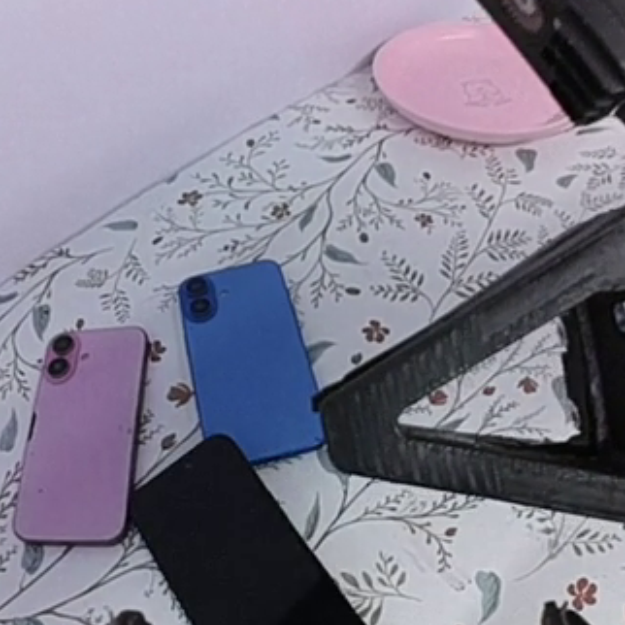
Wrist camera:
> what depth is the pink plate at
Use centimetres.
59.0 centimetres
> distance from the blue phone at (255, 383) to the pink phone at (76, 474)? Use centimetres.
11.8 centimetres
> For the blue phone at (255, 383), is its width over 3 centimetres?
yes
